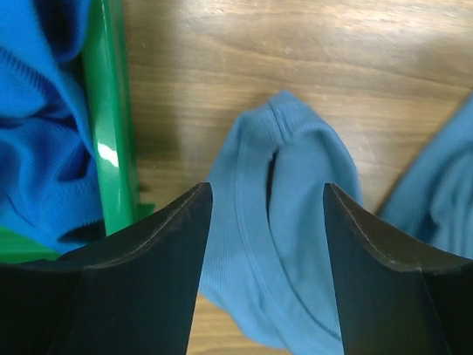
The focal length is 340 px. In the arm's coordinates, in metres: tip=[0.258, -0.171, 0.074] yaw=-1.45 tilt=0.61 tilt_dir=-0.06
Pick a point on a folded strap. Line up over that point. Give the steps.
Folded strap: at (288, 189)
Spot straight below the gripper: (260, 163)
Gap right in the picture ≈ 0.015 m
Gap up in the picture ≈ -0.016 m
Picture right, in the arm's axes = (cos(yaw), sin(yaw)) = (cos(-1.45), sin(-1.45)) = (0.121, -0.993)
Picture up, in the arm's axes = (-sin(yaw), cos(yaw)) = (0.993, 0.121)
Move = gap right × picture right + gap up × picture up = 0.015 × (0.121, -0.993) + (-0.016) × (0.993, 0.121) = (-0.014, -0.017) m
Target = tip + move = (0.258, -0.171) + (-0.014, -0.017) = (0.244, -0.188) m
Distance to move = √((-0.014)² + (-0.017)²) = 0.022 m
Lined up before the move (within 0.02 m)? 0.022 ≥ 0.02, so no
